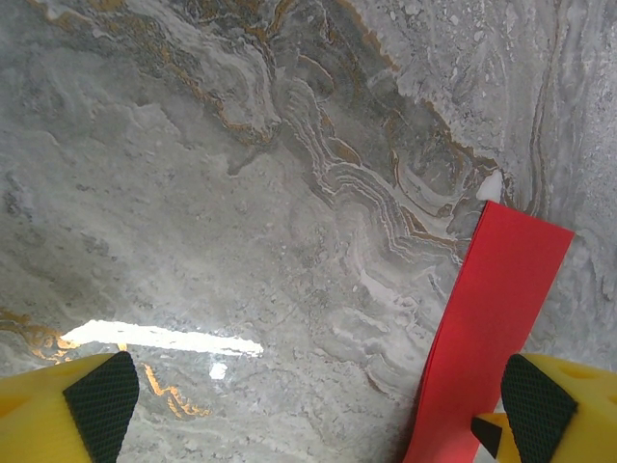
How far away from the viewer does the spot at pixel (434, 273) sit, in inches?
7.2 inches
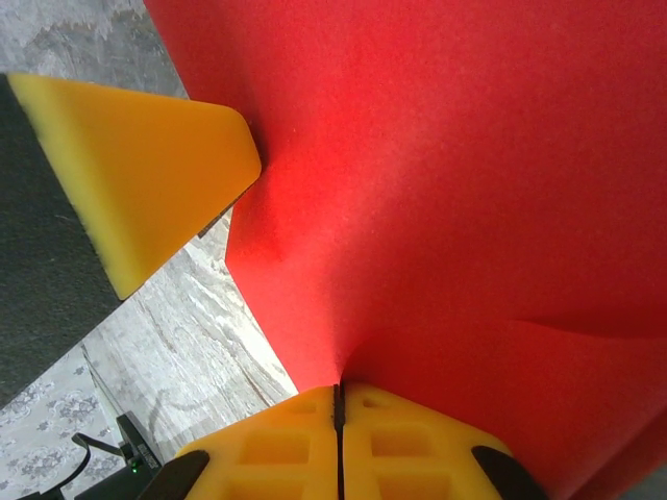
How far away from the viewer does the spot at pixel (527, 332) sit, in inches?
2.2 inches
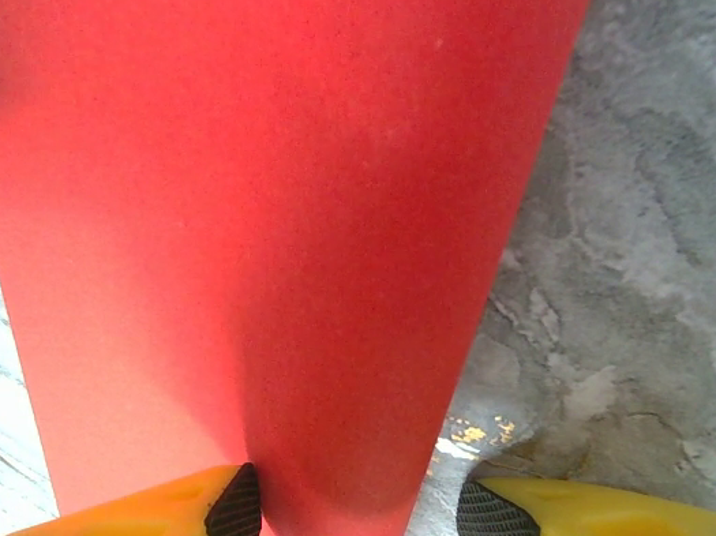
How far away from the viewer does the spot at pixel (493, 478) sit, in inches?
3.3 inches
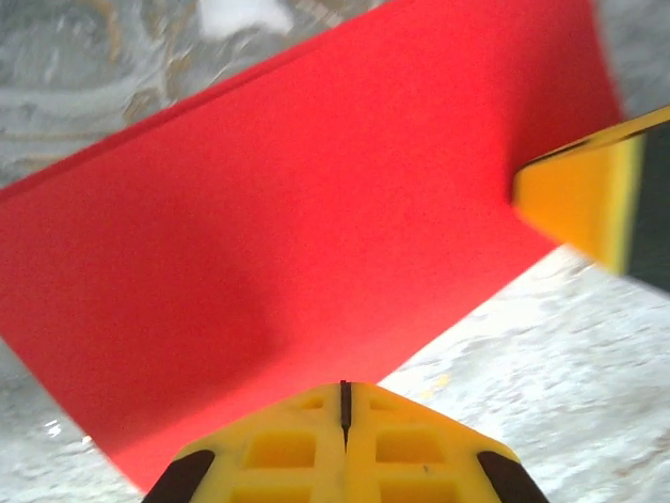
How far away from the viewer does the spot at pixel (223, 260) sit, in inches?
4.2 inches
